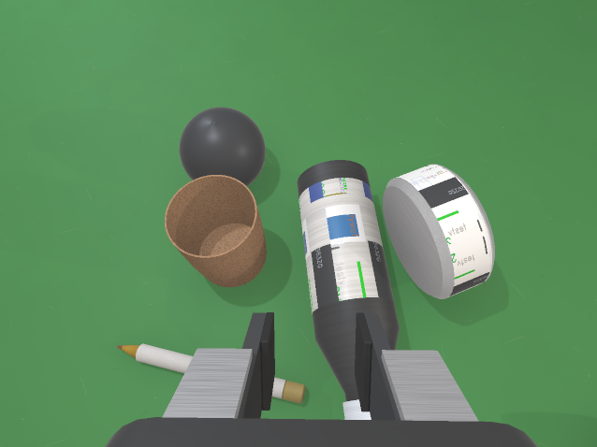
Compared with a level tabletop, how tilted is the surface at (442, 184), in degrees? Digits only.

16

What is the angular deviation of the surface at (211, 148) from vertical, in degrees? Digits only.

57

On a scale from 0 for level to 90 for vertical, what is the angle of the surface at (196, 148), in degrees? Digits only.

37

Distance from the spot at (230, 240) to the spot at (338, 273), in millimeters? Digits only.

106

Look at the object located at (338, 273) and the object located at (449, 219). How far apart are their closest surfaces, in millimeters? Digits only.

6

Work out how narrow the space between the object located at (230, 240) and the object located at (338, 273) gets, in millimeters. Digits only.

28

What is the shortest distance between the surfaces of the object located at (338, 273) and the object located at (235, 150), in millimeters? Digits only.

32

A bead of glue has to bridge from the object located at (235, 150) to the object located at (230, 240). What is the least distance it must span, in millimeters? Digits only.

12

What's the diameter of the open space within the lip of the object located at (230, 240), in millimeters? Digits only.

57

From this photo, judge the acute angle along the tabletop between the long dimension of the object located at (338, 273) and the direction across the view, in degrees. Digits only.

84

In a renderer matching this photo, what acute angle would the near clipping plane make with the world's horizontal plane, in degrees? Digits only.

26

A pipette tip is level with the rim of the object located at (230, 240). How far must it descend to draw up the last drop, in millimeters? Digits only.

66

